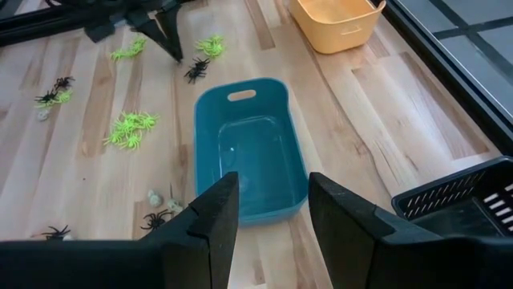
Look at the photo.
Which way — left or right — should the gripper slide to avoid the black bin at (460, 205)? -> Left.
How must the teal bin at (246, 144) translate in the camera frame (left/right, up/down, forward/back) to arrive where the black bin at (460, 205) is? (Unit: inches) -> Right 8.1 in / down 2.2 in / back 2.8 in.
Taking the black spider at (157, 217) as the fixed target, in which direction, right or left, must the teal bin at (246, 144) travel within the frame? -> Left.
